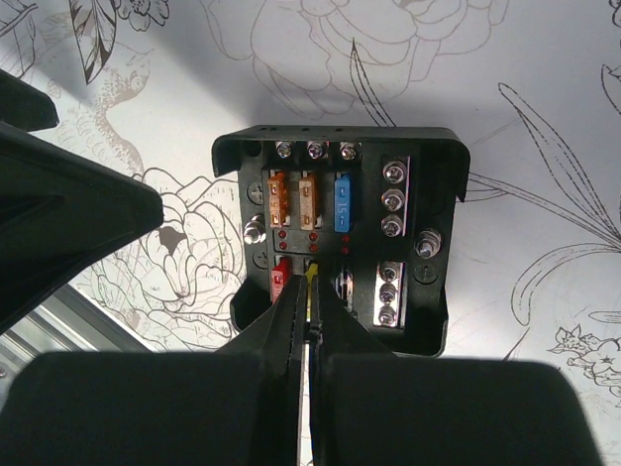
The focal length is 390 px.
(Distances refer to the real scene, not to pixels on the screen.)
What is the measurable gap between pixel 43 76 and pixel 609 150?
24.2 cm

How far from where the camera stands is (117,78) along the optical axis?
0.174 m

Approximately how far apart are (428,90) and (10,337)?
298 mm

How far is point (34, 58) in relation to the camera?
0.591 feet

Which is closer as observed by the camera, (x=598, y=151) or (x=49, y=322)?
(x=598, y=151)

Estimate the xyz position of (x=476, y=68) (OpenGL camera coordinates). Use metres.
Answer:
(0.060, 0.059, -0.140)

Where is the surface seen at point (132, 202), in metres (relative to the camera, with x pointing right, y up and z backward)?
(-0.053, 0.009, -0.116)

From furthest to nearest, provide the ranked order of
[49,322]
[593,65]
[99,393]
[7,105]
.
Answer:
[49,322] > [7,105] > [593,65] > [99,393]

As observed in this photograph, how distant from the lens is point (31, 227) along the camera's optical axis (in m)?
0.096

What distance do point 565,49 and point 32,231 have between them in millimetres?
172

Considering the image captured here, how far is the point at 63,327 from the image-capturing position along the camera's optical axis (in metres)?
0.245

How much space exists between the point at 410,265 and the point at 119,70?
0.151m

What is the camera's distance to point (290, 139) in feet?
0.436

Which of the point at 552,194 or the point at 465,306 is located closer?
the point at 552,194

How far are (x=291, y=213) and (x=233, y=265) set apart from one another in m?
0.061

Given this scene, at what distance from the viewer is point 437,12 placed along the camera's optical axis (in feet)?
0.448

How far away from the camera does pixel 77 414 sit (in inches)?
1.22

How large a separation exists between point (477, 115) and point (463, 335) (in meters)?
0.099

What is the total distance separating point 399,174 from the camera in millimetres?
132

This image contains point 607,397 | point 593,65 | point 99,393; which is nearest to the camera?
point 99,393

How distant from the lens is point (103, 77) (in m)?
0.176

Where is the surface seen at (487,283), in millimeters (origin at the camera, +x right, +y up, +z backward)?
(78, -22, -169)

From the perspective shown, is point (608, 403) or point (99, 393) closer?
point (99, 393)
